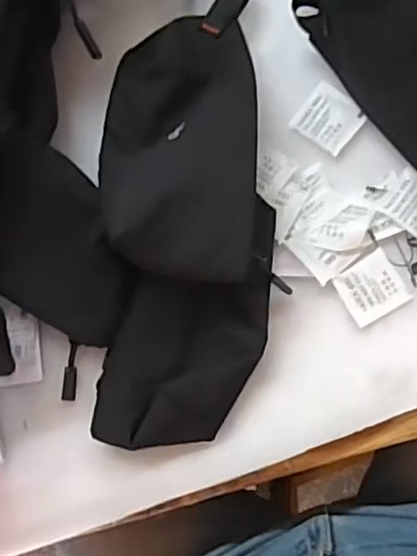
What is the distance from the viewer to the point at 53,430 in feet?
1.425

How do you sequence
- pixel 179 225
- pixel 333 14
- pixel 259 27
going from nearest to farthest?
pixel 179 225 → pixel 333 14 → pixel 259 27

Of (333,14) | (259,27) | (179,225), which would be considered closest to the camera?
(179,225)

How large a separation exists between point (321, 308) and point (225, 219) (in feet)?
0.304

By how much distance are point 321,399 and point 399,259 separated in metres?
0.107

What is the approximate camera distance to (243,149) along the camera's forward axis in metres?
0.385

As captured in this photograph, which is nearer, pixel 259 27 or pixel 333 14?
pixel 333 14

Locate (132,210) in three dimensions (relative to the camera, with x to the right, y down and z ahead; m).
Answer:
(-0.043, -0.038, 0.372)

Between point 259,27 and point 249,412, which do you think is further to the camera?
point 259,27

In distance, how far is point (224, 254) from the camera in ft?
1.200

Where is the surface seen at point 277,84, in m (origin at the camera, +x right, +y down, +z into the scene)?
(0.050, -0.134, 0.442)

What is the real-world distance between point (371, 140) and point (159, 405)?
22.8 centimetres

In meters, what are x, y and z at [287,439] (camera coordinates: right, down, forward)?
(0.052, 0.106, 0.396)

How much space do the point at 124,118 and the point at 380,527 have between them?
330mm

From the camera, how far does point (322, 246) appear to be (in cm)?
40.8

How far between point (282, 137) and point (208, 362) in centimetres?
16.3

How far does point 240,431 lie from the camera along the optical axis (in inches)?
16.00

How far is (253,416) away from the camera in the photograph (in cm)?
40.5

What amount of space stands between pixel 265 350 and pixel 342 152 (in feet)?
0.480

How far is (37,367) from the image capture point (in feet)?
1.477

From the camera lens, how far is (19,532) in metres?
0.431

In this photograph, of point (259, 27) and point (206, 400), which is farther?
point (259, 27)

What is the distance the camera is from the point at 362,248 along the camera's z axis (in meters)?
0.405
